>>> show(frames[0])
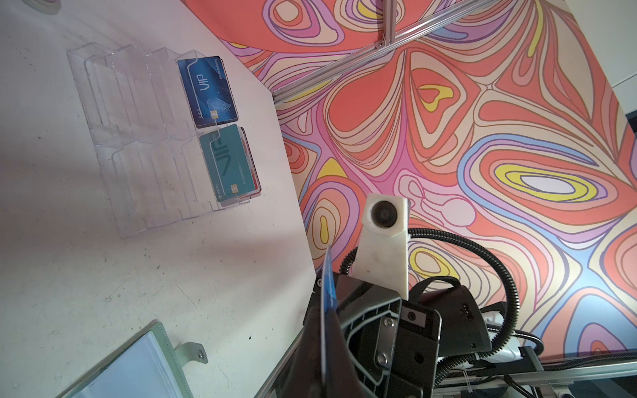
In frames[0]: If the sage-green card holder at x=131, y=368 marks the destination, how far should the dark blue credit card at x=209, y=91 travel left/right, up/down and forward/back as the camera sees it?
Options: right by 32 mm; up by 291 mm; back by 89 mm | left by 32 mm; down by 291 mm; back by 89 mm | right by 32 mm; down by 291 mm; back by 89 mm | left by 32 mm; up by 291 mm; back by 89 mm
left by 32 mm; down by 291 mm; back by 89 mm
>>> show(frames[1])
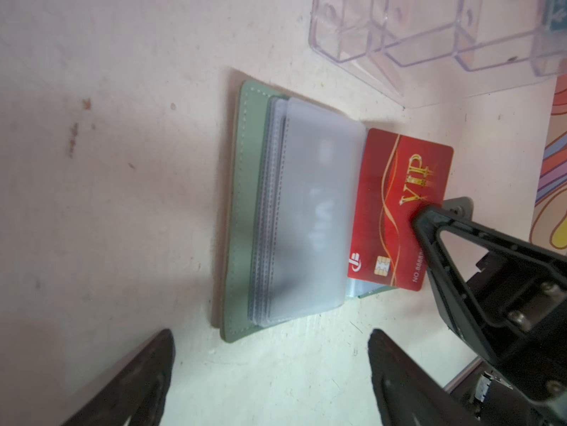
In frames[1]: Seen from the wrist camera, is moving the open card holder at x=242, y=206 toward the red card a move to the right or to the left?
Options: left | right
right
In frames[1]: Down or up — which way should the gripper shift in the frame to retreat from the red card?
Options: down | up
down
